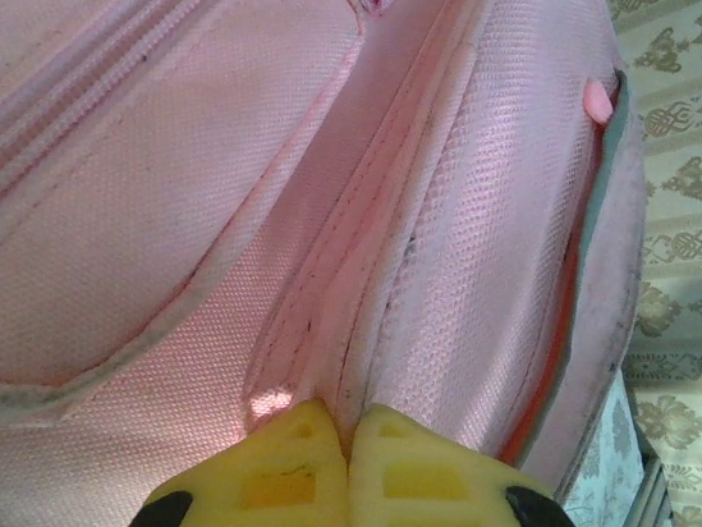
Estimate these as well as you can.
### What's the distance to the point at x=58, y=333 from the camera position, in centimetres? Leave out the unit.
10.5

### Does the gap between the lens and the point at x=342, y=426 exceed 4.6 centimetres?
Yes

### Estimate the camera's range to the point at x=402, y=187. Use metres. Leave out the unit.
0.103

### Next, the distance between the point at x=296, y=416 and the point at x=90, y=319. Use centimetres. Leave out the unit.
5.5

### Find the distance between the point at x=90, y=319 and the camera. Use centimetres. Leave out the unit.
10.8

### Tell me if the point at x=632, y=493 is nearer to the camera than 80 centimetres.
Yes

